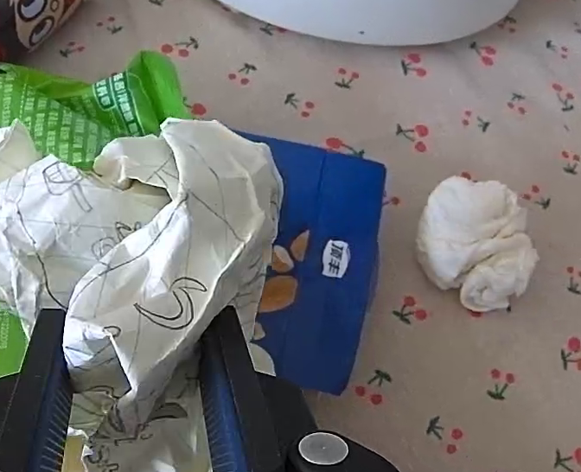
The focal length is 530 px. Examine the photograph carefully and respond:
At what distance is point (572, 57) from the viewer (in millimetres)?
313

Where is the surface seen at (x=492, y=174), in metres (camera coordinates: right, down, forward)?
(0.089, -0.024, 0.266)

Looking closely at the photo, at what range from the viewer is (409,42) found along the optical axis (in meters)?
0.282

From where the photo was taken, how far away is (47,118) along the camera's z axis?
194mm

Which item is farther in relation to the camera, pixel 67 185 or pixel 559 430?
pixel 559 430

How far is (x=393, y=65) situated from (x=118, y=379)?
0.230m

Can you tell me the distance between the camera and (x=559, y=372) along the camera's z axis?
8.75 inches

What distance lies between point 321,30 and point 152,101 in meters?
0.099

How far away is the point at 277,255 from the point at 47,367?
0.391ft

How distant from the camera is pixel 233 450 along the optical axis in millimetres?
81

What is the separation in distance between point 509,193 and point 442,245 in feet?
0.100

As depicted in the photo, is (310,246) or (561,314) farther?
(561,314)

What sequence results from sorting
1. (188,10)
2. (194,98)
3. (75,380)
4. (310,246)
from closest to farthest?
(75,380) < (310,246) < (194,98) < (188,10)

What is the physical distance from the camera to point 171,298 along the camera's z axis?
0.339 ft

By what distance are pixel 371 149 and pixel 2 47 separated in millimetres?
162

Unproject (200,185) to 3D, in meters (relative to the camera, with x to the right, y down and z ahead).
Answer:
(-0.016, -0.009, 0.110)

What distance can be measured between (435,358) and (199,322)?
0.138 meters

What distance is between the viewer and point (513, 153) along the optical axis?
27.3 cm

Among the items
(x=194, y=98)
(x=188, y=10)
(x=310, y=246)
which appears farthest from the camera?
(x=188, y=10)

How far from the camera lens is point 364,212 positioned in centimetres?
21.7

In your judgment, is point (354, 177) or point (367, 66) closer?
point (354, 177)

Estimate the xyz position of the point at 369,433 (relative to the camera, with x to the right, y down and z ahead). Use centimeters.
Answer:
(2.9, 6.6, 20.5)

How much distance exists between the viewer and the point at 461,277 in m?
0.227
